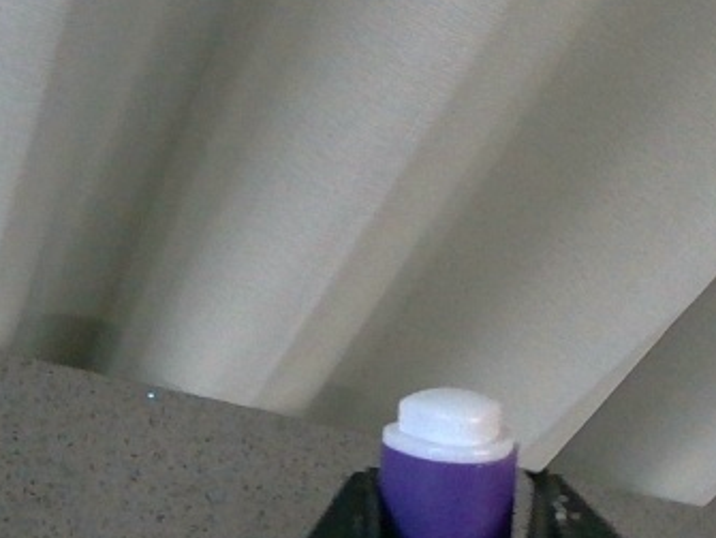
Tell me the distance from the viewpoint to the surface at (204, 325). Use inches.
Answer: 15.1 inches
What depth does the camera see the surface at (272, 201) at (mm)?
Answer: 347 millimeters
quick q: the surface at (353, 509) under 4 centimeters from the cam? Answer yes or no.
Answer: no
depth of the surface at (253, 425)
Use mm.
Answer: 400 millimeters
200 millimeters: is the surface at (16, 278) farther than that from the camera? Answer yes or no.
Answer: yes
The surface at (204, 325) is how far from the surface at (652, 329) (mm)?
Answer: 214 millimeters
